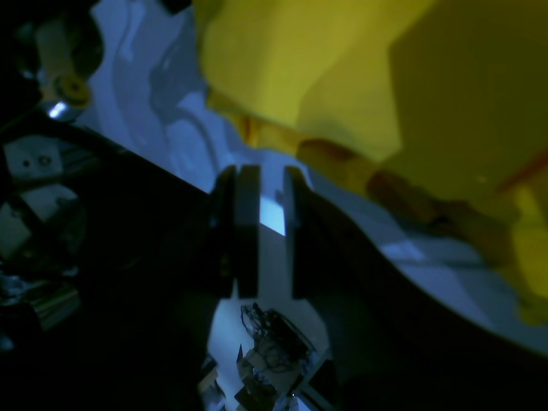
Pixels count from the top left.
* **depth to point <181, 243>:** 7.4 cm
* **nearer to lens (point <440, 278> / point <362, 275>):** point <362, 275>
* **point <249, 225> range from camera:** 8.8 cm
* **point <212, 154> camera depth:** 24.7 cm
* **distance from point <181, 243> to point <463, 304>:** 14.2 cm
* **range point <212, 154> to point <249, 225>:** 17.0 cm
* **depth at point <487, 305>:** 14.3 cm
* **distance camera to point <463, 304>:** 15.1 cm
